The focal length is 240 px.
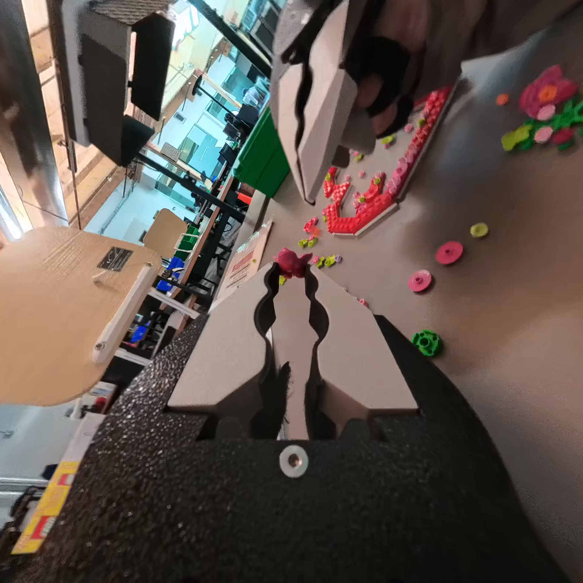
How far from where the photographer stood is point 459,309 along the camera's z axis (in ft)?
0.463

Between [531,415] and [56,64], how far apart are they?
532.9 centimetres

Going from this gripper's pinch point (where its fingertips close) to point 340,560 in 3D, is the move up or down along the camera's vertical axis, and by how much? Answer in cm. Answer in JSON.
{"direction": "down", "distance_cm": 5.7}

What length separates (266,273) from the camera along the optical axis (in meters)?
0.120

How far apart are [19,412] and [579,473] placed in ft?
23.216

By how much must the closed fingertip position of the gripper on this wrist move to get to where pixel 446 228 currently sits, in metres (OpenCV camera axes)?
(0.108, -0.029, 0.019)

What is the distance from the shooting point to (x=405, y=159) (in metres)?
0.224

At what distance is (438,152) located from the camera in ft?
0.684

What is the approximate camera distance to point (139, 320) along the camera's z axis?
10.670 feet

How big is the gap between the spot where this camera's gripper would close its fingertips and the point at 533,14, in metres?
0.230

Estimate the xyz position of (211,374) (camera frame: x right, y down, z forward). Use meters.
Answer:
(-0.024, 0.024, 0.072)

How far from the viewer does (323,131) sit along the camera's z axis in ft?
0.437

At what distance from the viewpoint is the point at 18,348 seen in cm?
33.4

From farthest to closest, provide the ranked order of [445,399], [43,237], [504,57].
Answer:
[43,237], [504,57], [445,399]

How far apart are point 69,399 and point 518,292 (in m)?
0.470

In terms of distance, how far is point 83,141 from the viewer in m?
0.542

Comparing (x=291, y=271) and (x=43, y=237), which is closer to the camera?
(x=291, y=271)

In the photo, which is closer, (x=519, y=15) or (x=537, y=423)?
(x=537, y=423)

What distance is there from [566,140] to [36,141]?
3.996m

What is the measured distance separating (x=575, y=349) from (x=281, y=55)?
0.235 m

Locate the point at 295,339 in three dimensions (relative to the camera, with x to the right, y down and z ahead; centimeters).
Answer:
(0.5, 5.2, 26.1)

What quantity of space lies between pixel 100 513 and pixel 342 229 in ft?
0.850

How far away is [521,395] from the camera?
0.347 feet

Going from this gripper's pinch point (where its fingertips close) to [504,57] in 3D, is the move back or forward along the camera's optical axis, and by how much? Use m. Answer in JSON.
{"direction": "forward", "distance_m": 0.041}

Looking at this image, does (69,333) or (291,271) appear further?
(69,333)

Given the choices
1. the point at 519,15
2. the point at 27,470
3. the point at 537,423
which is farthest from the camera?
the point at 27,470

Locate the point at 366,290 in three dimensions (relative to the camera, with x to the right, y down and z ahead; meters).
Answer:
(0.064, -0.001, 0.208)
